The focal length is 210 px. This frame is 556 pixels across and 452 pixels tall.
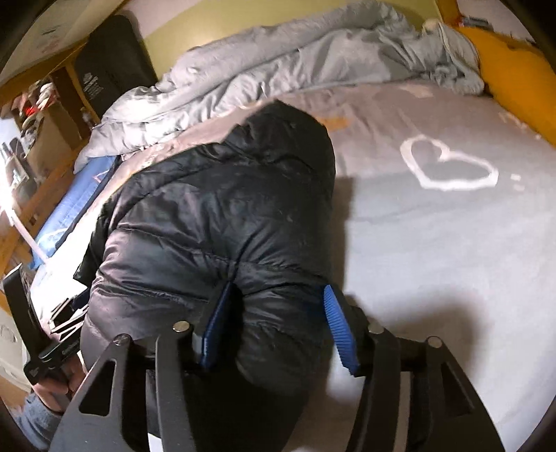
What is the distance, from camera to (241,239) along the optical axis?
0.400 feet

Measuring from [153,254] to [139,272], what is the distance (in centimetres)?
1.7

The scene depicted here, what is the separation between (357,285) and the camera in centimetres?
13.9

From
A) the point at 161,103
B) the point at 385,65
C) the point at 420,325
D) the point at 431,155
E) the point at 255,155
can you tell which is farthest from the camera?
the point at 161,103

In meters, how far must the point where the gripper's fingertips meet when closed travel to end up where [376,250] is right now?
0.08

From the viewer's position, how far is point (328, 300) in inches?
4.22

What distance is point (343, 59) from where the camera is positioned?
41.1cm

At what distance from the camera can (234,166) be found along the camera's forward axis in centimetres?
14.2

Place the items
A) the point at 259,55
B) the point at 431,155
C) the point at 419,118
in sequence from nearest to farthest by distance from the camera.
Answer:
the point at 431,155, the point at 419,118, the point at 259,55

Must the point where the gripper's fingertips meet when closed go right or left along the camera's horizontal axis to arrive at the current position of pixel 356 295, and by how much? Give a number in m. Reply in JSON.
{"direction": "right", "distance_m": 0.053}

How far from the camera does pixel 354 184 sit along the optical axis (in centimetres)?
21.1

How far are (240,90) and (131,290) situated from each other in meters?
0.60

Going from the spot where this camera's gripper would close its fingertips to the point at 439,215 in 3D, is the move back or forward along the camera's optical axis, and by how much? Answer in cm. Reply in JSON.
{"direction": "forward", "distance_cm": 2.0}

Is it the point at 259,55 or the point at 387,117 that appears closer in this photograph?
the point at 387,117

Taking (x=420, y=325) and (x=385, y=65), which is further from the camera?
(x=385, y=65)

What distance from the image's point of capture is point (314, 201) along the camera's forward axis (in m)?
0.14

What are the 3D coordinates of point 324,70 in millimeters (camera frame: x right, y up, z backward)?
(127, 433, -444)

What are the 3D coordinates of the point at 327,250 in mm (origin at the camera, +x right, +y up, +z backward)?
(32, -12, -132)

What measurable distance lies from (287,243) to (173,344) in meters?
0.08

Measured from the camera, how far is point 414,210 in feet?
0.54

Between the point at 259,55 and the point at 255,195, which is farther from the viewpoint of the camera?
the point at 259,55

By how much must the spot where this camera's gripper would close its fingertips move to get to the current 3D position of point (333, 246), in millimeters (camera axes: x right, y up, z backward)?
(45, 24, -40)

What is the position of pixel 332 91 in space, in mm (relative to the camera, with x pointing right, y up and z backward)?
(140, 351, -440)

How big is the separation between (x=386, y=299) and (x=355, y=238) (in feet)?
0.19

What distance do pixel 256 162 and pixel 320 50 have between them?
1.786 feet

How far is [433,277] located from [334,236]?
89 mm

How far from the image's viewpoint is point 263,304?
0.345 feet
